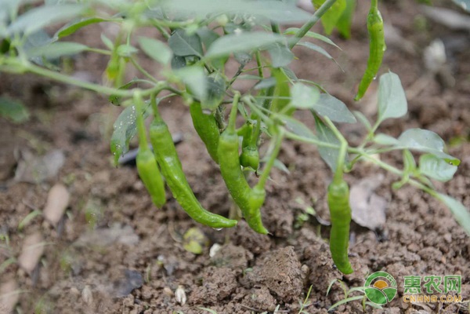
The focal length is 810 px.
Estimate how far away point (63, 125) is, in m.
0.972
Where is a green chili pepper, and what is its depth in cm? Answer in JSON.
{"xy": [236, 173], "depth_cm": 61.3}
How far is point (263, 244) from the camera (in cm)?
74.8
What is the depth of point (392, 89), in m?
0.603
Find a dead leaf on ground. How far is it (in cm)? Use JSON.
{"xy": [108, 236], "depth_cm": 79.0}
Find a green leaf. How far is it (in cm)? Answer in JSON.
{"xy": [242, 43], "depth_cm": 52.5}
